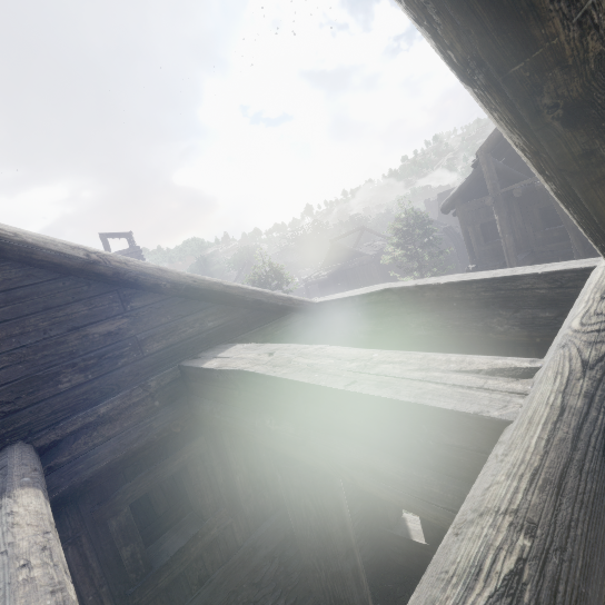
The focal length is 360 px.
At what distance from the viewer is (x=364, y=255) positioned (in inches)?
1381

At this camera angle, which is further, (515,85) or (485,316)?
(485,316)

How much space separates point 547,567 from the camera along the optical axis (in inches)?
37.0

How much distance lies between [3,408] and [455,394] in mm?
4219

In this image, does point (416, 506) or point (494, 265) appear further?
point (494, 265)

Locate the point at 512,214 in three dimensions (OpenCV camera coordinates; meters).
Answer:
(8.95, -3.77, 14.42)

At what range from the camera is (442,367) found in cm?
222

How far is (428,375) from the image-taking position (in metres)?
2.13

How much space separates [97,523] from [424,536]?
5165 mm

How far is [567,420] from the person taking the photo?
135cm

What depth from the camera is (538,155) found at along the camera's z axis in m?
1.36

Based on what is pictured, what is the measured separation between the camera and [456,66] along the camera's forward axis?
1.09m

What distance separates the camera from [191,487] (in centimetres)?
494

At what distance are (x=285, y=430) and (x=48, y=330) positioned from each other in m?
2.91

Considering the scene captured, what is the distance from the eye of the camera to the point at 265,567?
5681 mm

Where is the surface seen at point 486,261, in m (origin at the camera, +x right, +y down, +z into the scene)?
(8.52, -1.89, 15.82)

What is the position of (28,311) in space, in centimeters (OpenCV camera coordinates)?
(-289, 9, 397)

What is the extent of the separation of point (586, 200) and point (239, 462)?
521 cm

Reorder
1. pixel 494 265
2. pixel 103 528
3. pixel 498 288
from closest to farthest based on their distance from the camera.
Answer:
pixel 498 288 → pixel 103 528 → pixel 494 265

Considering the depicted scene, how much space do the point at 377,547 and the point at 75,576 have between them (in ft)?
18.1

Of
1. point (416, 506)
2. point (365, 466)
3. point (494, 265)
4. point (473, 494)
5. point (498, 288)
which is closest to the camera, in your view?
point (473, 494)

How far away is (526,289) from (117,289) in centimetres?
468

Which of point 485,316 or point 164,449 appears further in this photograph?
point 164,449
